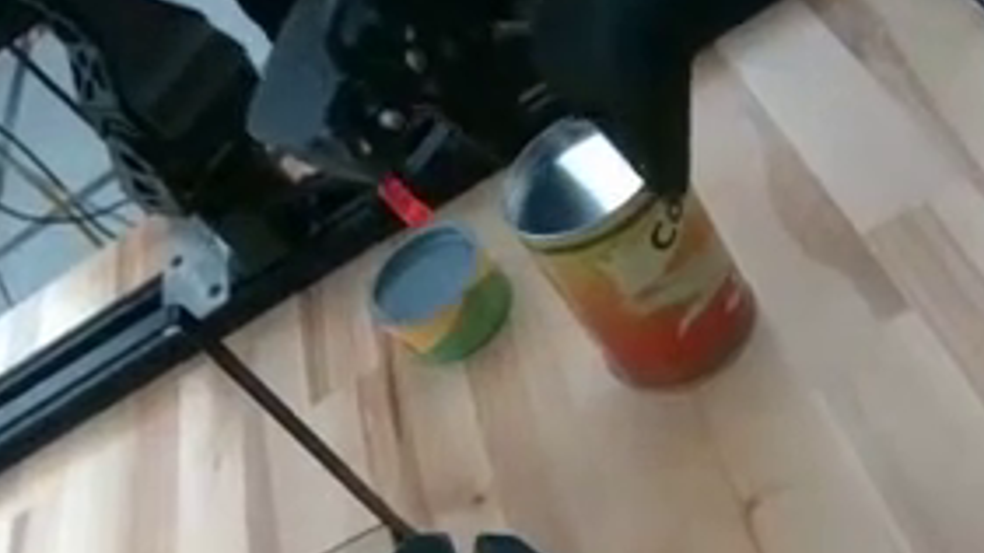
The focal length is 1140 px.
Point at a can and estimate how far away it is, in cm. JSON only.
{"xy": [625, 246], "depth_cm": 41.2}
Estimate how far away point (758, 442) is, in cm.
42.8
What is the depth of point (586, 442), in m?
0.477
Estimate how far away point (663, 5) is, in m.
0.304
